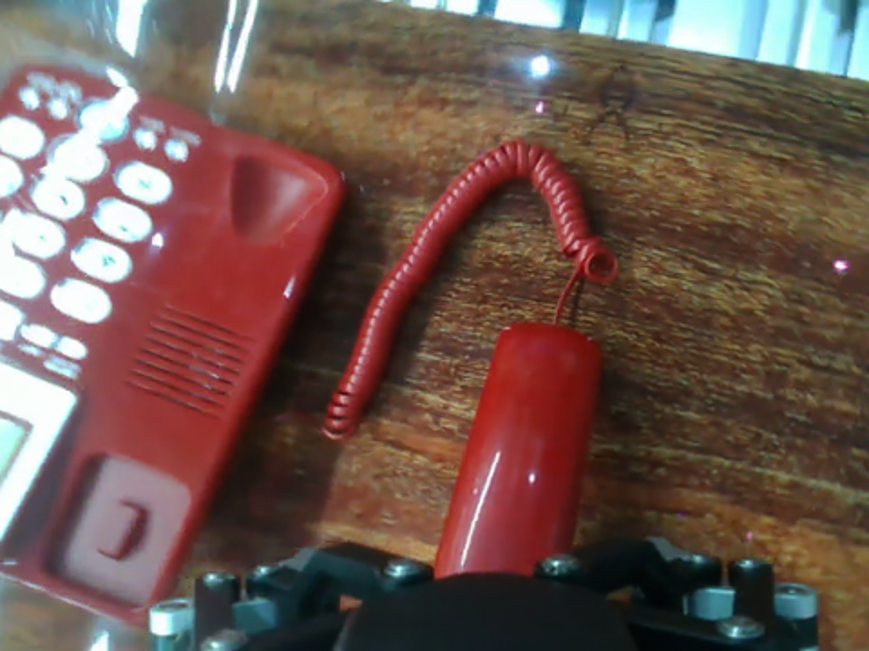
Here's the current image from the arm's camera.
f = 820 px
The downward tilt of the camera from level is 81 degrees.
